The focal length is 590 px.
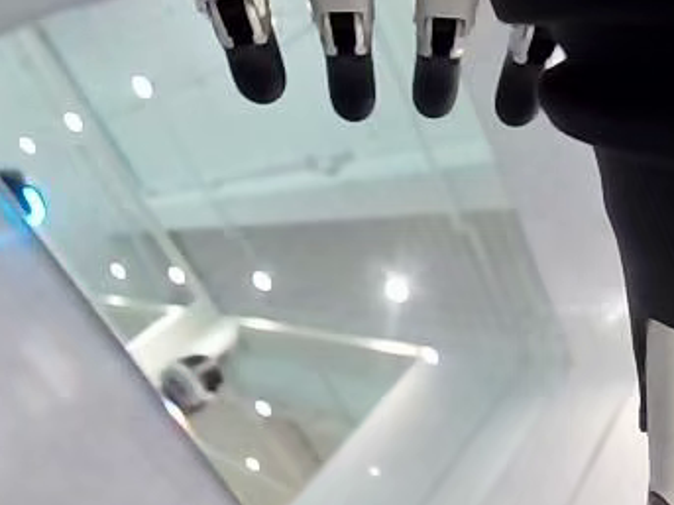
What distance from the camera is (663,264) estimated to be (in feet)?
0.192

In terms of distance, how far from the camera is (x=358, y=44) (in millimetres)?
167

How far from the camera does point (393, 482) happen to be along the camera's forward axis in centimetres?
80.7

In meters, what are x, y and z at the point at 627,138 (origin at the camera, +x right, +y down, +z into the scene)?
(0.029, -0.011, 0.056)

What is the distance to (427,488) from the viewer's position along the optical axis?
2.778 feet

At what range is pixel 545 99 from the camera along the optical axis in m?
0.064

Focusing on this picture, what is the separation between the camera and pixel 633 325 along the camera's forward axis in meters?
0.070

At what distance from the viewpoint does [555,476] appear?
3.352 feet

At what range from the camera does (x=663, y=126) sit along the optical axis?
0.173ft

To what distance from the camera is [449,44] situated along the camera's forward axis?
16.2 cm
